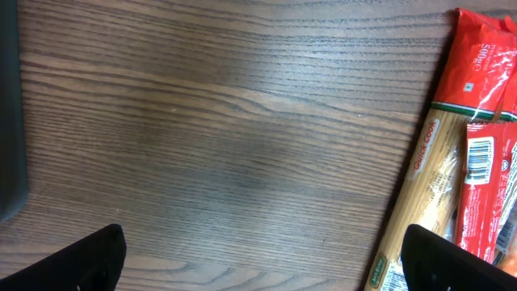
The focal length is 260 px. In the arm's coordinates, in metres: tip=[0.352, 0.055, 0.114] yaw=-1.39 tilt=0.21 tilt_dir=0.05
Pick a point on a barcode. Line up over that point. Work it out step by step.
Barcode: at (480, 153)
Where the gripper would land: (254, 151)
Error right in the image ≈ 0.151 m
Error up in the image ≈ 0.010 m
Image right, in the arm's axes = (cos(yaw), sin(yaw)) = (cos(-1.39), sin(-1.39)) = (0.180, -0.984)
Image up, in the arm's axes = (-sin(yaw), cos(yaw)) = (0.984, 0.180)
Move = error right × image right + error up × image up = 0.151 × (0.180, -0.984) + 0.010 × (0.984, 0.180) = (0.037, -0.147) m
New position = tip + move = (0.352, 0.055) + (0.037, -0.147) = (0.389, -0.092) m
Length of the move = √(0.037² + (-0.147)²) = 0.152 m
Lined up before moving (within 0.02 m)? 0.152 ≥ 0.02, so no
